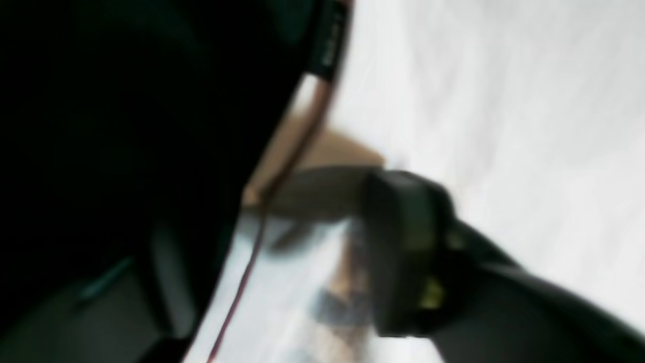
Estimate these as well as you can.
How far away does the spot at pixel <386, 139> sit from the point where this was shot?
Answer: 12.1 centimetres
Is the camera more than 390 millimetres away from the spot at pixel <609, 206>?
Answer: nope
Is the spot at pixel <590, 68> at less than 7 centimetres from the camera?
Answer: nope
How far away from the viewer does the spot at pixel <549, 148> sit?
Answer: 14.2 centimetres
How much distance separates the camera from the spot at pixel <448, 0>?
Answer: 12.0 centimetres
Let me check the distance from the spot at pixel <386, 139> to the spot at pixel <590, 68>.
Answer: 8.2 centimetres
